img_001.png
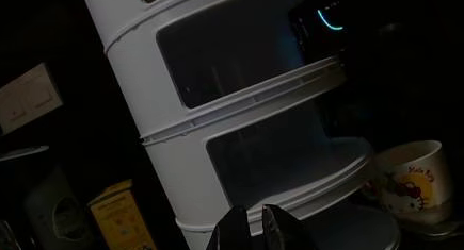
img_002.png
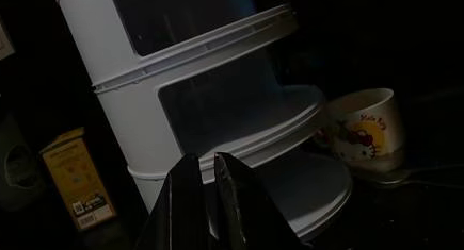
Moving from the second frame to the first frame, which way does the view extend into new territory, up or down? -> up
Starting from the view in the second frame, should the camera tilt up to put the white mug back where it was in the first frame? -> yes
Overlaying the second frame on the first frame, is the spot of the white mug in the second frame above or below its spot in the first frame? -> above
